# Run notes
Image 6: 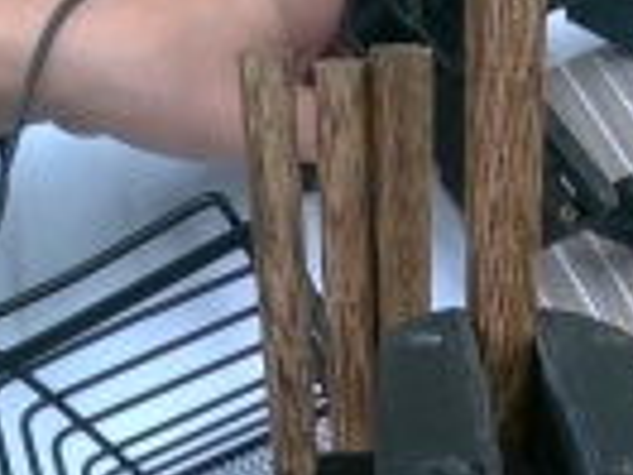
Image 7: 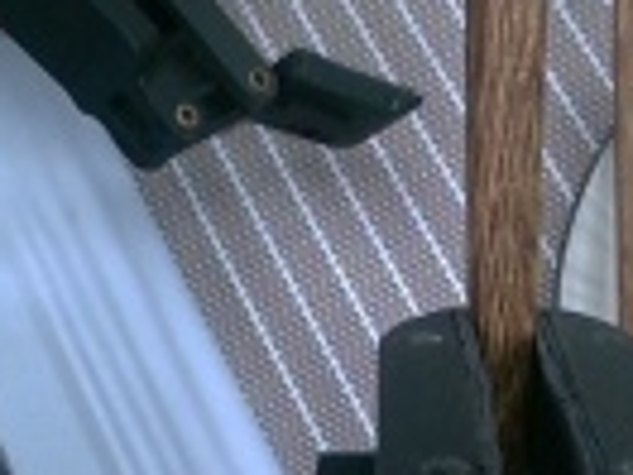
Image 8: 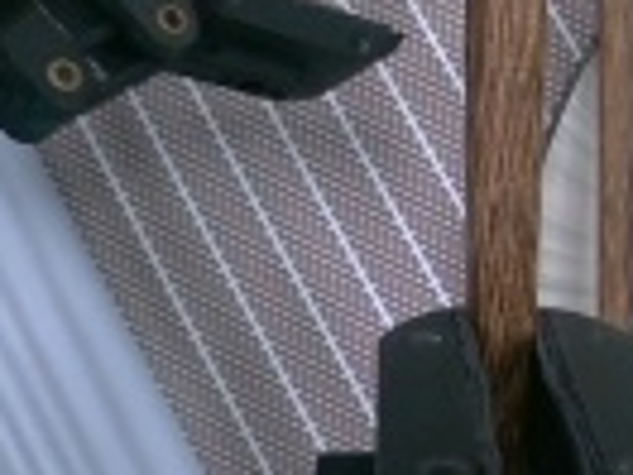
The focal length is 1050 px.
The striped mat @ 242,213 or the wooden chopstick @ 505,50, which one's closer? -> wooden chopstick
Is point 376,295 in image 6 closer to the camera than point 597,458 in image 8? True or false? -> False.
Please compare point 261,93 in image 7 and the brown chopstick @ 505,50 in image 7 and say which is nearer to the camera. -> brown chopstick @ 505,50 in image 7
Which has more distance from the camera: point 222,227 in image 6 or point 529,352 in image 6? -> point 222,227 in image 6
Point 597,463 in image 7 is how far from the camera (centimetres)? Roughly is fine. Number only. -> 8
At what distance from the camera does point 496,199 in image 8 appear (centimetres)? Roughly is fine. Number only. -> 9
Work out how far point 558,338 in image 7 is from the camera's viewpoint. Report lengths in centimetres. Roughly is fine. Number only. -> 9
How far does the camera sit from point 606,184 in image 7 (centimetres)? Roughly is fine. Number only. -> 25
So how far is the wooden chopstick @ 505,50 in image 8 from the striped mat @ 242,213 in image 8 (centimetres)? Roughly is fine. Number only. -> 15
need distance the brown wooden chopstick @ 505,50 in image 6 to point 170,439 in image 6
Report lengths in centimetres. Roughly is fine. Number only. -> 29
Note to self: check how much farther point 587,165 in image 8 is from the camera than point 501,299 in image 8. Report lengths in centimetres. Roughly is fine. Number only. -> 10
